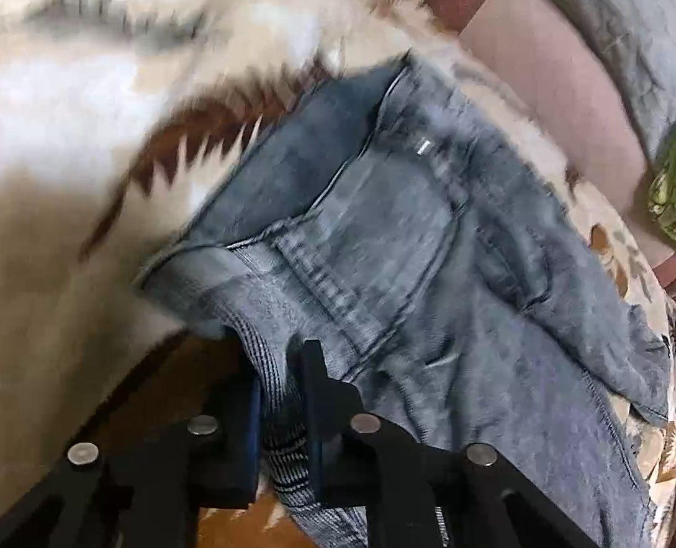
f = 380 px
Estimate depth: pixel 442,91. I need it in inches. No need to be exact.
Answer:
Around 10 inches.
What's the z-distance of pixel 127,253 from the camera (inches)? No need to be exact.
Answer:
Around 5 inches.
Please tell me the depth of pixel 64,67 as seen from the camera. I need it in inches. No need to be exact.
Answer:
Around 5 inches.
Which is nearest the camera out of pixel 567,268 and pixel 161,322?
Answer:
Pixel 161,322.
